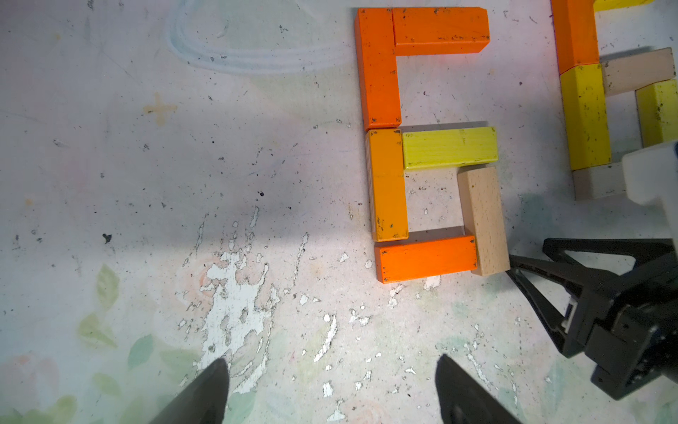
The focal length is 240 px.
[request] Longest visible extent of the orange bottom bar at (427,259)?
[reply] 94 millimetres
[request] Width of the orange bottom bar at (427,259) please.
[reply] 39 millimetres
